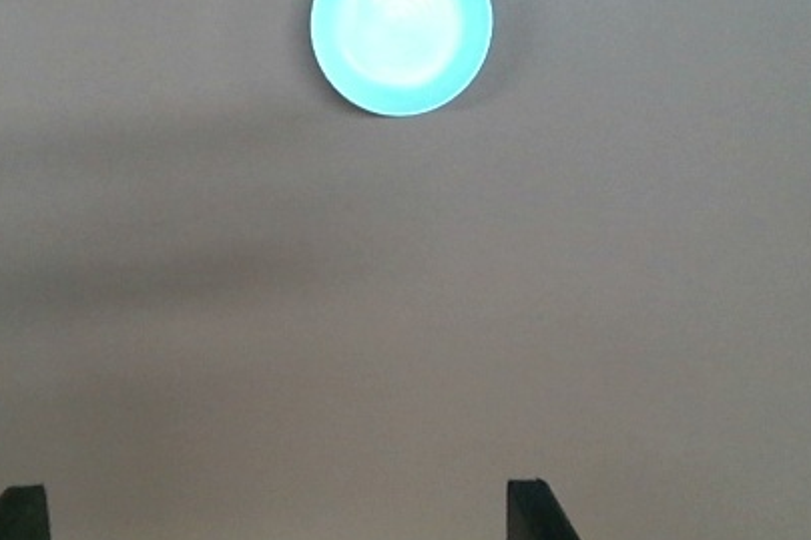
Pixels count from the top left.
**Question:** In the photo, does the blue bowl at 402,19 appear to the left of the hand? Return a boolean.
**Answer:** false

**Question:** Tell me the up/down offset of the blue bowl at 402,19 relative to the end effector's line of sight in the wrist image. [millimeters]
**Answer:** up 150 mm

